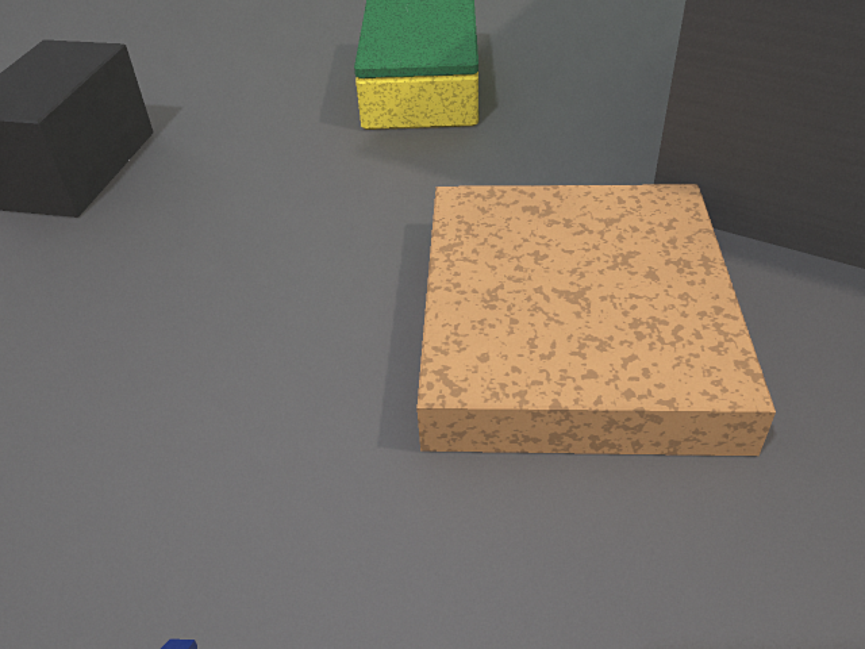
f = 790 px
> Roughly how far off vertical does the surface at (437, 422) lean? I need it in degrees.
0
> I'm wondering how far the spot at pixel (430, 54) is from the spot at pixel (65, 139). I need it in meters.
0.16
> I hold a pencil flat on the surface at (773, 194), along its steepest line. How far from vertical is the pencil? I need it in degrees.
0
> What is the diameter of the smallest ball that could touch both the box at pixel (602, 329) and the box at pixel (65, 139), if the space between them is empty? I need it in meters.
0.15
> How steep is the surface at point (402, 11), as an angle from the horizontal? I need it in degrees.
0
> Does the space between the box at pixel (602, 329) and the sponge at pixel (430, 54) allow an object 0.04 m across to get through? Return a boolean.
true
